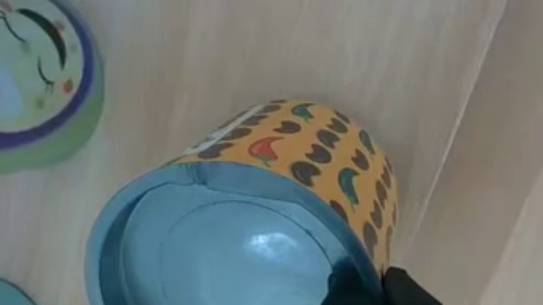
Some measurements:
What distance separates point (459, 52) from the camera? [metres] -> 0.149
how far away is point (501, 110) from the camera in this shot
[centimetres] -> 18.7
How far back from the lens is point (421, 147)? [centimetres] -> 15.5
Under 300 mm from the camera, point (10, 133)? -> yes
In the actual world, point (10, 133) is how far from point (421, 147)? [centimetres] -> 11.8
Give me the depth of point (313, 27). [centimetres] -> 15.9
